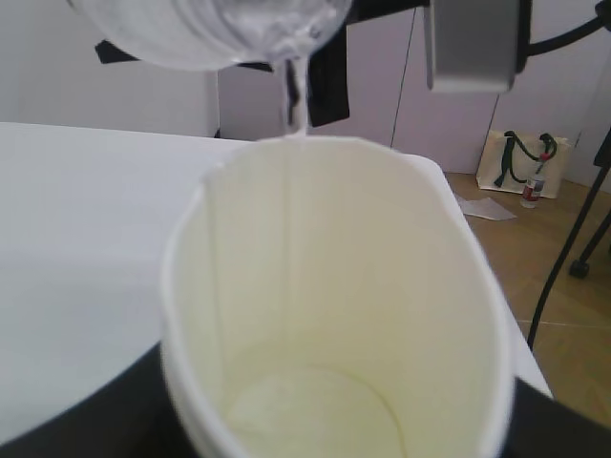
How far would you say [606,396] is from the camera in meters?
1.081

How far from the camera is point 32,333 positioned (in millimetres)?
250

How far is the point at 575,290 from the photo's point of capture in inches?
56.04

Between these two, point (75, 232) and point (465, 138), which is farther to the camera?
point (465, 138)

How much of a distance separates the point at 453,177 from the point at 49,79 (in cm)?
169.6

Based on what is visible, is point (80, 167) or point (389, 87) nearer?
point (80, 167)

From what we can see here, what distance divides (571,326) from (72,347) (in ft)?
4.431

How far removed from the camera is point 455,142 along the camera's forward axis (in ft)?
6.713

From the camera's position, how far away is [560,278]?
146.8cm

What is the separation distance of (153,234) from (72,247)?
5.2cm

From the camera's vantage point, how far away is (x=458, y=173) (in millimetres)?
2120

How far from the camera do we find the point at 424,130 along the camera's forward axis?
6.565 feet

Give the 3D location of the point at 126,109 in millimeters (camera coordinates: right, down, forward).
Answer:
(-417, -243, 1101)

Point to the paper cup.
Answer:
(334,315)

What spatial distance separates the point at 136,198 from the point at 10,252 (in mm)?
96

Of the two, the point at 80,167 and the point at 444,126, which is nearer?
the point at 80,167

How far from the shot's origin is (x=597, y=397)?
1.076 metres

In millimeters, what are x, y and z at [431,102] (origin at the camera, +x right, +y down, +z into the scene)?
(516, -456, 1938)
